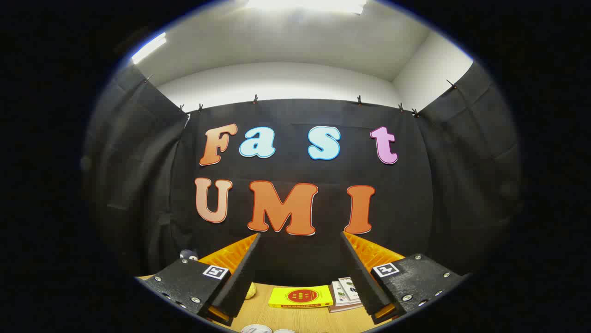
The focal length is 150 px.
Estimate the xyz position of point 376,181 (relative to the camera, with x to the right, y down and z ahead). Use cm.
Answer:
(42.6, 6.0, 76.5)

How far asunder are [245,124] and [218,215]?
2.259 feet

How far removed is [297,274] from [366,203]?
576 mm

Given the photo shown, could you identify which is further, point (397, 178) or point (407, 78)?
point (407, 78)

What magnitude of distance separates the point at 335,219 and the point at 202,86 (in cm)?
249.0

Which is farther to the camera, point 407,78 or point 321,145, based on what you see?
point 407,78

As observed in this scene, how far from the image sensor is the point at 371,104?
0.930 meters

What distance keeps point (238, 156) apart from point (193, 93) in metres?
1.786

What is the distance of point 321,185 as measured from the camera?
775 millimetres

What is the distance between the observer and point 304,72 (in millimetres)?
1753

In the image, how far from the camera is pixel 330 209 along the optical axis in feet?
2.413

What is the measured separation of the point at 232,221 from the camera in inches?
29.38

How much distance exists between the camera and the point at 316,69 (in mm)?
1801

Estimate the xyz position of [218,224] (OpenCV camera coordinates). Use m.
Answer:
(-0.480, 0.346, 0.748)

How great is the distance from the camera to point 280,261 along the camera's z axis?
2.182ft

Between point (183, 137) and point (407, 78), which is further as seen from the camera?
point (407, 78)

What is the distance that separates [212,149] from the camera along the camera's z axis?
2.911 feet
